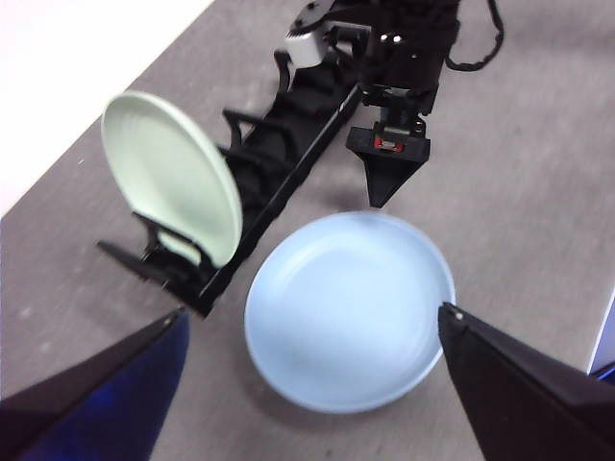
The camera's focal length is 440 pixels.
How far laterally do the gripper fingers have to travel to be aligned with the blue plate near (x=344, y=300), in mm?
Answer:
right 30
whats the distance to the pale green plate near (x=174, y=178) from the gripper fingers
Give it in mm. Number only.
Answer:
390
How far is the blue plate near (x=344, y=300) in front of your fingers, counting only the direction they point, in mm? Number only.
Answer:
271
